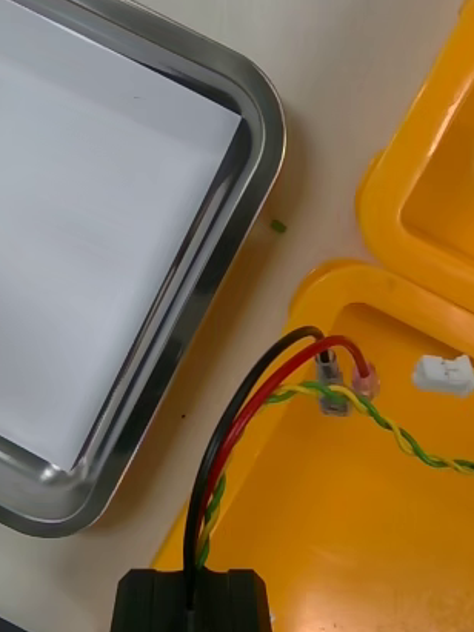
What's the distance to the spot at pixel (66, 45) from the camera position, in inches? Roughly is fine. approx. 11 inches
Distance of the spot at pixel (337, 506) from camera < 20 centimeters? no
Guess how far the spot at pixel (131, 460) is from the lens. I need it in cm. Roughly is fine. approx. 30 centimeters
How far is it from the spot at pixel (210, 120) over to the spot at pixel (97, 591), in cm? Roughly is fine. approx. 27 centimeters
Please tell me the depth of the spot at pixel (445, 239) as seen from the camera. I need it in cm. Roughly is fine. approx. 29 centimeters
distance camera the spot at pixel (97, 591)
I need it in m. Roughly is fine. approx. 0.35 meters
